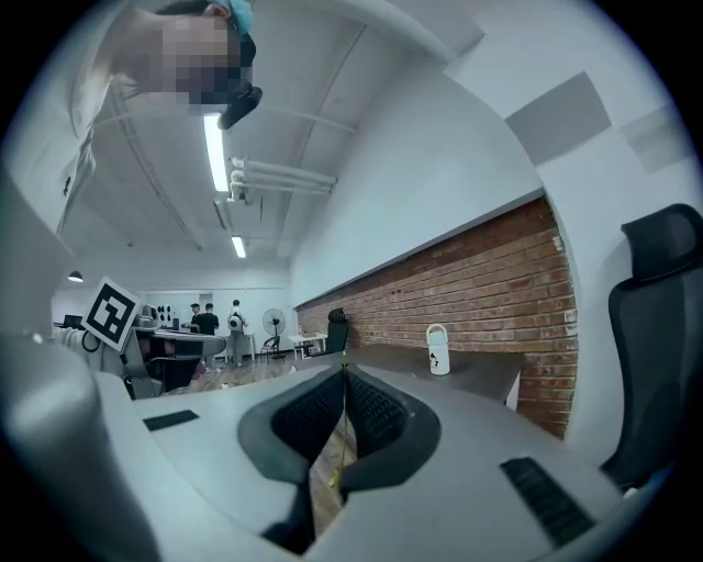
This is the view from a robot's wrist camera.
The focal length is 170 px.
Is pixel (386,313) less than 0.9 meters from the camera?
No

Depth estimate for pixel (246,373), please. I need it in m.
About 2.84 meters

How much larger is the depth of pixel (258,255) than that of pixel (344,173)? I need it in m.
About 2.97 meters

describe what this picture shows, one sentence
A fisheye view past a gripper's dark jaws into an office-like room with a bottle on a table by a brick wall, chairs, a blurred-out face at the top left and a few people standing in the background.

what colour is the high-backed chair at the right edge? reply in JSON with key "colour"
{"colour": "black"}

Give me the depth of the bottle at (438,349). I need it in m.
About 0.63 meters

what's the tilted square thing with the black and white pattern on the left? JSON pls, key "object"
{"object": "fiducial marker"}

